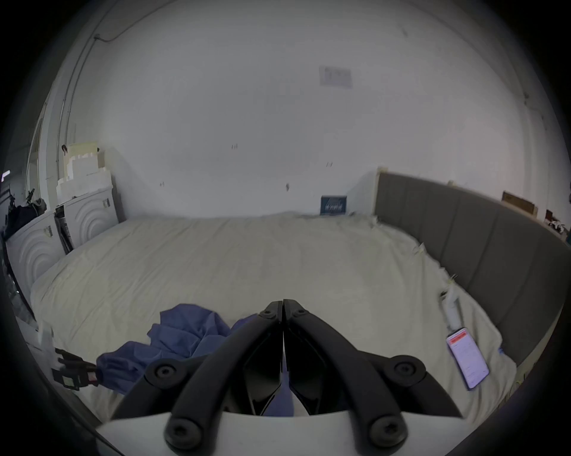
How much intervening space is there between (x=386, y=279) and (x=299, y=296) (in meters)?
0.263

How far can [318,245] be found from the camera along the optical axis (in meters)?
0.650

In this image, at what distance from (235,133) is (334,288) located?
1035mm

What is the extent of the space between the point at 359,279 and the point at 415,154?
112.3cm

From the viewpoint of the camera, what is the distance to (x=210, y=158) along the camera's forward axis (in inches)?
39.46

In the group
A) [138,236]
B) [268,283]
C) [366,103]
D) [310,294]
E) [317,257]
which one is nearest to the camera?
[310,294]

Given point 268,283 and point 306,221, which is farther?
point 306,221

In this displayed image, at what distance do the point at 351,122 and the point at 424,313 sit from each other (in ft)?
3.536

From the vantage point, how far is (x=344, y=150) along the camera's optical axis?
96.6 cm

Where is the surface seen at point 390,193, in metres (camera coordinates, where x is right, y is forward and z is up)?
(0.565, 0.792, 0.190)

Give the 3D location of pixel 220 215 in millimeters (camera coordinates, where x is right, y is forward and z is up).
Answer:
(-448, 1107, 90)

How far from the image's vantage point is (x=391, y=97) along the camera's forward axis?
788 mm

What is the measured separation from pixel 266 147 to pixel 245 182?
10.49 inches

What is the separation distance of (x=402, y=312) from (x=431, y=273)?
0.679 ft

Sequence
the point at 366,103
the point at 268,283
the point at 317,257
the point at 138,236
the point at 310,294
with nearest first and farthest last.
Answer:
the point at 310,294 → the point at 268,283 → the point at 317,257 → the point at 138,236 → the point at 366,103

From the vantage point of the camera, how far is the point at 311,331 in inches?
2.67

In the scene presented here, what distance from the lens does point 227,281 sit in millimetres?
460

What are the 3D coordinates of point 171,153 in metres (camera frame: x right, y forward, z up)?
(-0.839, 0.981, 0.549)

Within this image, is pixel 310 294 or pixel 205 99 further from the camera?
pixel 205 99

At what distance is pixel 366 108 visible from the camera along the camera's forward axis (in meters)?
0.846

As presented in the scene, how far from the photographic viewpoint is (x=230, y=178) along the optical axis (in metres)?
1.050

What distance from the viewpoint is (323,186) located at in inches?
41.69

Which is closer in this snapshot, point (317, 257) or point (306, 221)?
point (317, 257)
